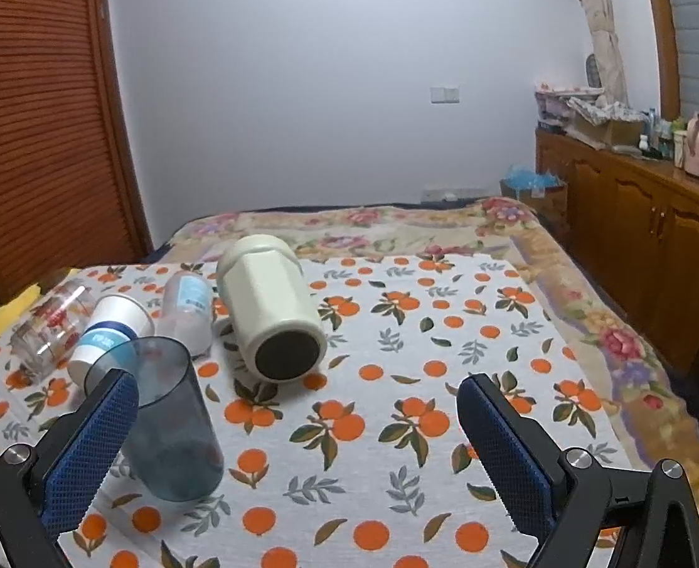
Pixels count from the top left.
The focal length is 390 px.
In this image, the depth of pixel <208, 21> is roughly 178 centimetres.
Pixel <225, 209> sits 236 centimetres from the camera.
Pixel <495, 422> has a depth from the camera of 9 centimetres.
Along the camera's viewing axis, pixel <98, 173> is 110 centimetres out.
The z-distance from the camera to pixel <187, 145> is 215 centimetres.
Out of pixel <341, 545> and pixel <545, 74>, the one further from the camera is pixel <545, 74>.
